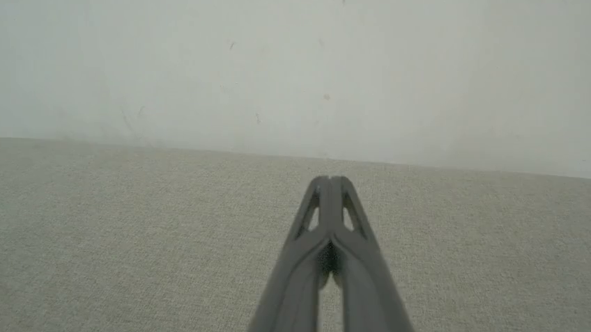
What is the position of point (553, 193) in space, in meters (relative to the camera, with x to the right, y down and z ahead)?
(0.294, 0.033, 0.363)

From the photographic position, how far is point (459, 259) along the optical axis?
11.01 inches

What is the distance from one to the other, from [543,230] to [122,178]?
1.475 ft

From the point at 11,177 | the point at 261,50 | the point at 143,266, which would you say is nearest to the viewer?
the point at 143,266

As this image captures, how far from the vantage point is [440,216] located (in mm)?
328

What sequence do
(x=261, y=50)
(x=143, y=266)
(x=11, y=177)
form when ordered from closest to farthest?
(x=143, y=266), (x=11, y=177), (x=261, y=50)

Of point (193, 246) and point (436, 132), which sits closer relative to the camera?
point (193, 246)

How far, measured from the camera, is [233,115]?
1.854 feet

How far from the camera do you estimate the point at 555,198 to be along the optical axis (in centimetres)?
35.6

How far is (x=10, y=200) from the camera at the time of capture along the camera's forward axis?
37.2cm

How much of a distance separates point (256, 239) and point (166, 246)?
0.247 feet

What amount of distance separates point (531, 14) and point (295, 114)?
13.82 inches

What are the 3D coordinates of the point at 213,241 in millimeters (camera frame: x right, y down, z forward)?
(-71, 65, 314)

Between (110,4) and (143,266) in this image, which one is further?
(110,4)

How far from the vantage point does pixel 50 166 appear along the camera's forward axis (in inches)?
17.28

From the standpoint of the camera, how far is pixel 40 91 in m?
0.634

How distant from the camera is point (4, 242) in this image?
316 mm

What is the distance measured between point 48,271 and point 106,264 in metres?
0.043

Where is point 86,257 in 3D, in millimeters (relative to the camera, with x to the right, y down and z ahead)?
(-169, 74, 299)

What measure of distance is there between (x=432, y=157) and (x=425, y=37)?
193 millimetres

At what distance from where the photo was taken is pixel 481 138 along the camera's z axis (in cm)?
49.5

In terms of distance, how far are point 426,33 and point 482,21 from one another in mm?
72

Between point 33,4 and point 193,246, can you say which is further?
point 33,4
